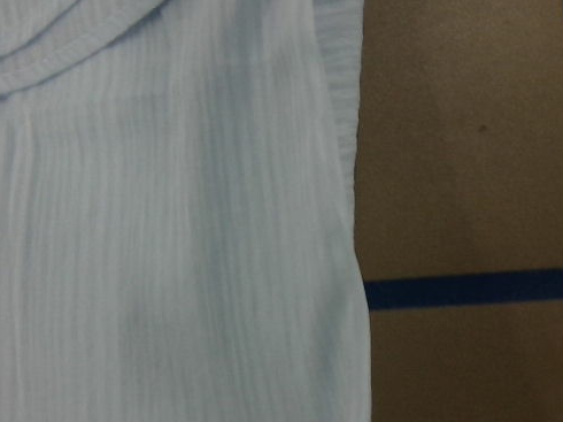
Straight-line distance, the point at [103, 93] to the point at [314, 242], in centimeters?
Somewhere around 9.6 centimeters.

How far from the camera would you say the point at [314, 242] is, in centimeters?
17.5 centimeters.

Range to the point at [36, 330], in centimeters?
19.7 centimeters or so.

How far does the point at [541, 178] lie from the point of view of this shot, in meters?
The depth is 0.162 meters.

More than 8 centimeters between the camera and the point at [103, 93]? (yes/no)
Yes

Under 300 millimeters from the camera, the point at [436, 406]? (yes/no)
Yes

